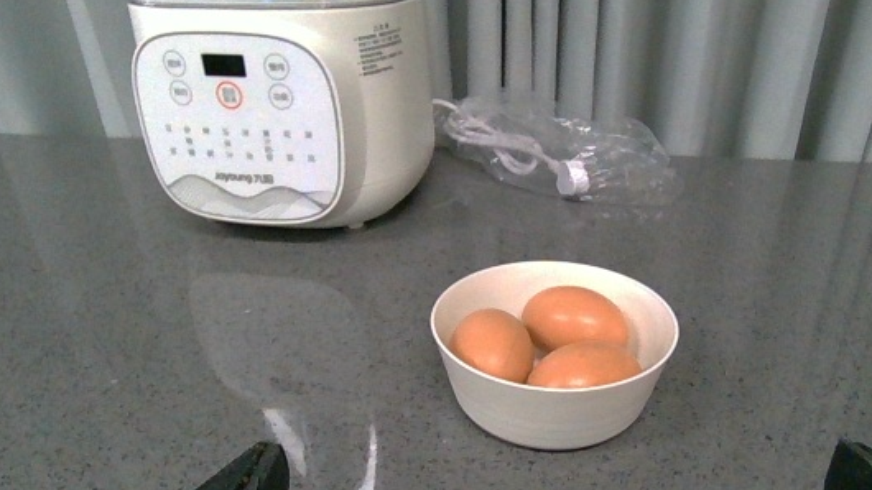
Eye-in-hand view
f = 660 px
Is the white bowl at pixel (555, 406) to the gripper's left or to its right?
right

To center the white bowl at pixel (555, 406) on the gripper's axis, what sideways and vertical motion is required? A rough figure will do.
0.02 m right, then 0.10 m down

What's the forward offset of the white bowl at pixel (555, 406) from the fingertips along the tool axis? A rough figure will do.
0.14 m

